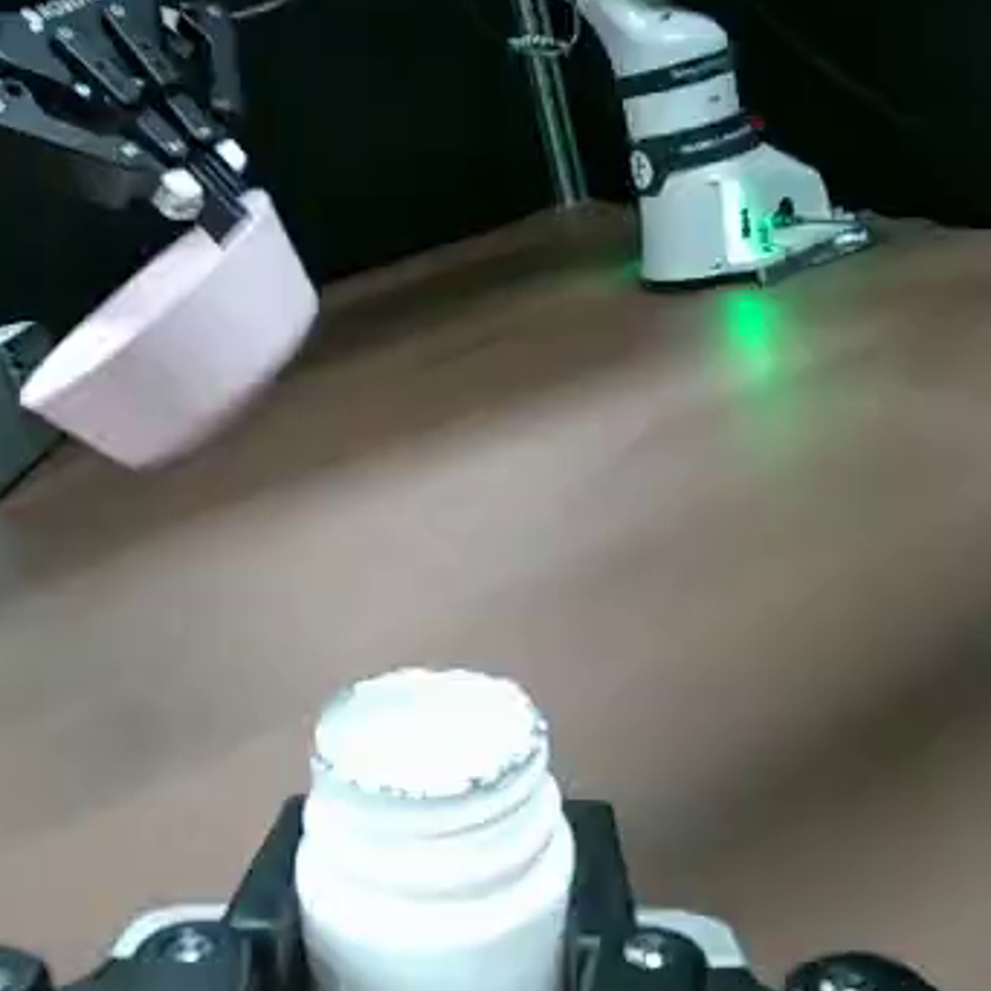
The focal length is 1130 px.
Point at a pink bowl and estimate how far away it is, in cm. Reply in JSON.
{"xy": [184, 337], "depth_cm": 36.3}
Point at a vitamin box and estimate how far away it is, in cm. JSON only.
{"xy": [438, 925], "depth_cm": 12.2}
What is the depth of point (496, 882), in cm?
12.4
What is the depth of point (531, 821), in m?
0.127
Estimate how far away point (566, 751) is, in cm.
46.2
